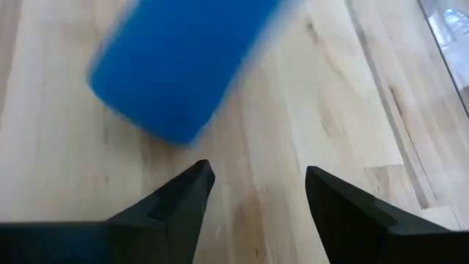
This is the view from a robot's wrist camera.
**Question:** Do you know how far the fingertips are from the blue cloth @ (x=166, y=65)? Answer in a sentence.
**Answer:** It measures 6.1 centimetres.

